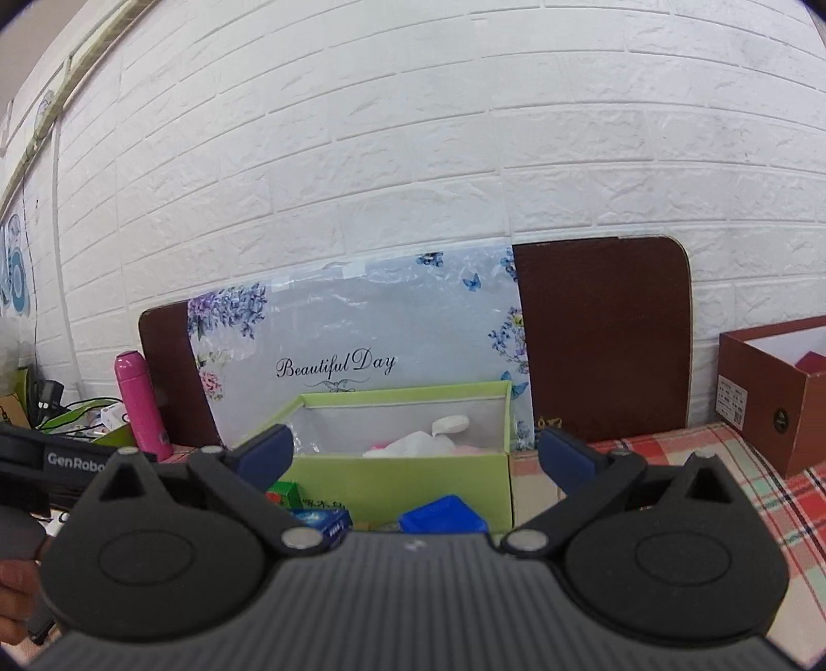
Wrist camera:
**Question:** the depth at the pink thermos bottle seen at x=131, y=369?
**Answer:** Roughly 520 millimetres.

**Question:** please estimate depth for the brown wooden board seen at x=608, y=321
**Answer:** Roughly 395 millimetres.

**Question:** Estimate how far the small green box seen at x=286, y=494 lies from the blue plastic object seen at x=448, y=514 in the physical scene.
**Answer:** Roughly 156 millimetres.

